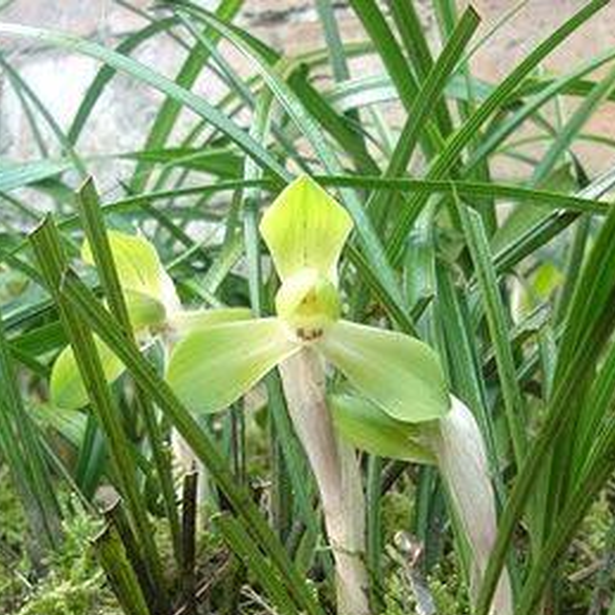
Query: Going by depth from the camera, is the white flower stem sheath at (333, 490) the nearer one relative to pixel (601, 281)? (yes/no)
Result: no
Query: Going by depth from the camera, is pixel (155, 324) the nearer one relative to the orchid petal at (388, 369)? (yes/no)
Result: no
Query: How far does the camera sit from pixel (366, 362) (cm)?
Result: The camera is 38.6 centimetres from pixel (366, 362).
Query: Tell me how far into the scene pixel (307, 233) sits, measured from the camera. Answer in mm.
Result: The depth is 389 millimetres.
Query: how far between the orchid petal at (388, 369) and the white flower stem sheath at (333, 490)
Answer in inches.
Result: It's about 1.2 inches.
